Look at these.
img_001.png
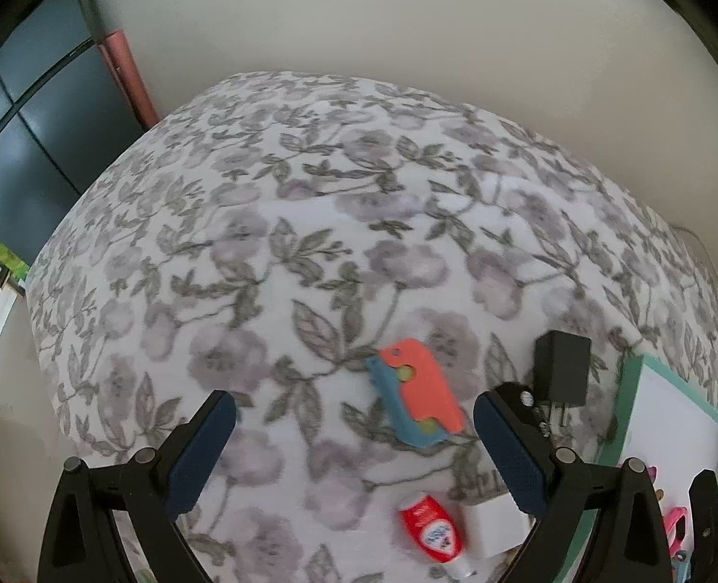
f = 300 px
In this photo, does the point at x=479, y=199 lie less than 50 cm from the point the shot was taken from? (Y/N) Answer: Y
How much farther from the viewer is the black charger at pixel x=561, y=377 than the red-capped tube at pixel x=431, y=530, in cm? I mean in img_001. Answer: 3.2 cm
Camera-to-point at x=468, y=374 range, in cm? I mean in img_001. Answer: 19.6 cm
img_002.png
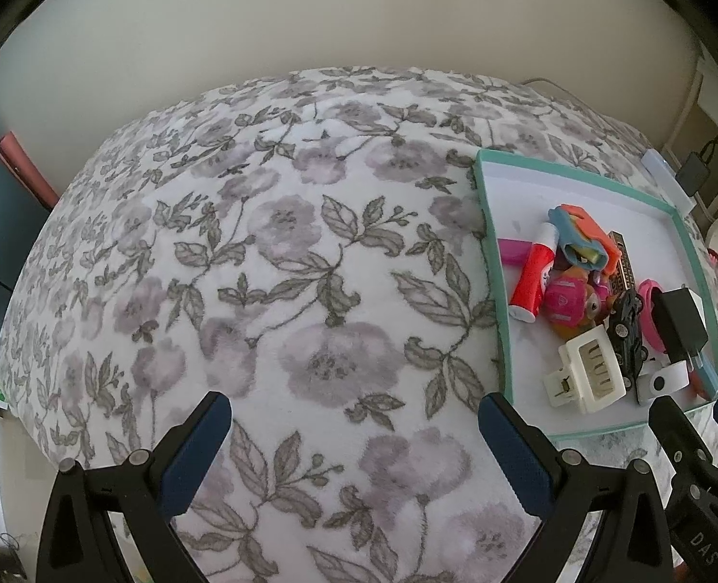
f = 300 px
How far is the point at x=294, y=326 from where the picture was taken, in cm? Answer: 20.3 cm
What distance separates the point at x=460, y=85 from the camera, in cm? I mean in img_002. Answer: 35.0 cm
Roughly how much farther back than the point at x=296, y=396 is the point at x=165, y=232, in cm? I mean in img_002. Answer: 8.5 cm
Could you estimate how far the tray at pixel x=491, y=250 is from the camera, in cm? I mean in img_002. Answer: 19.6 cm
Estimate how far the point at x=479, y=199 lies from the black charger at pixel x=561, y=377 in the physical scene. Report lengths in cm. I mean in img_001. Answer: 18.5 cm
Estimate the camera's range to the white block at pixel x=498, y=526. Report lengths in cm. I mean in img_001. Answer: 12.2 cm
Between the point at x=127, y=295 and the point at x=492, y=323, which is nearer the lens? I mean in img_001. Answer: the point at x=492, y=323
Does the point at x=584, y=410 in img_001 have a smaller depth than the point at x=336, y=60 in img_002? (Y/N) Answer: Y
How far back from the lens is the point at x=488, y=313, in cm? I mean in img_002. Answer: 19.3 cm
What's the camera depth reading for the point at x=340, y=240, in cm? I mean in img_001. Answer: 25.7 cm
